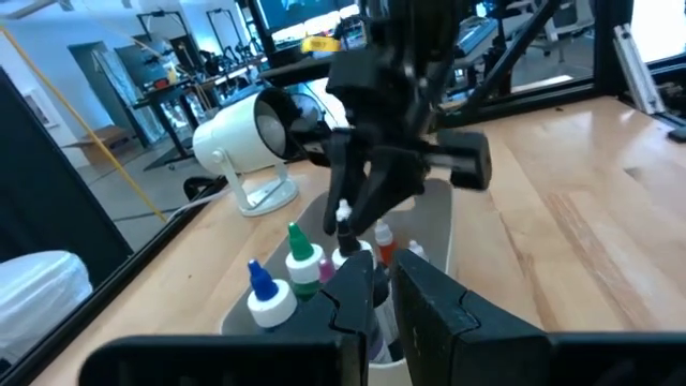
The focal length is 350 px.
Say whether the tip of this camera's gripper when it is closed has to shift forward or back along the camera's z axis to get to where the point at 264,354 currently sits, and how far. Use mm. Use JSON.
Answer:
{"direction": "back", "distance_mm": 75}

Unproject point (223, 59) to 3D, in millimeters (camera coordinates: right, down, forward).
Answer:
(-1581, -1777, 4466)

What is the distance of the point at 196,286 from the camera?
433 mm

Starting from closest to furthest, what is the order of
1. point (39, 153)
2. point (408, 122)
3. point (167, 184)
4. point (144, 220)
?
point (408, 122), point (39, 153), point (144, 220), point (167, 184)

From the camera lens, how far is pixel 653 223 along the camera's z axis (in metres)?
0.310

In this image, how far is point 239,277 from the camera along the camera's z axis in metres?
0.424

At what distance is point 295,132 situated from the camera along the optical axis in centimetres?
32.9

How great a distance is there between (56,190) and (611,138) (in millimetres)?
2553

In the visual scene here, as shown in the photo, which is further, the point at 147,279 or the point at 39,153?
the point at 39,153

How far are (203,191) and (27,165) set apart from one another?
6.088 ft

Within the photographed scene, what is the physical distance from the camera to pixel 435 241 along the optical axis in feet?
1.128

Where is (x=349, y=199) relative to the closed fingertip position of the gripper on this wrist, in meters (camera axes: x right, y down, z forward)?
(-0.007, -0.017, 0.187)

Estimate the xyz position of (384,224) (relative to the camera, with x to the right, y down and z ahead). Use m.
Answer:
(0.039, 0.028, 0.350)

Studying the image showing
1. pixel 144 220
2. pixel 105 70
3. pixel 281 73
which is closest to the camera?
pixel 281 73

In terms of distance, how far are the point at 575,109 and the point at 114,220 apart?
12.515 ft

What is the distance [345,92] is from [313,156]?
0.100m

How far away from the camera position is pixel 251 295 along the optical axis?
0.618 feet

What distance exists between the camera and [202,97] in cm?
411.8

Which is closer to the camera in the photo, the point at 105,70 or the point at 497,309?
the point at 497,309

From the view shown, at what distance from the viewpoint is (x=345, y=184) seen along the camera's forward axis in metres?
0.292

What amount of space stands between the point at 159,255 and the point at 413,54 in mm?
480

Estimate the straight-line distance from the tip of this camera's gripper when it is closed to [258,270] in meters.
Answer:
0.089

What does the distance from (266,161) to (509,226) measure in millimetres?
329

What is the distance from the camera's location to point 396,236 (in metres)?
0.360

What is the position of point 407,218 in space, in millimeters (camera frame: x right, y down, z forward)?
(62, 21, 347)

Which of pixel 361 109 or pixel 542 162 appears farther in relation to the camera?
pixel 542 162

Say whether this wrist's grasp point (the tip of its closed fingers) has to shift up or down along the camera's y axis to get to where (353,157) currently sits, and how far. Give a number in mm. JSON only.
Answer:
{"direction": "up", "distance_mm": 54}
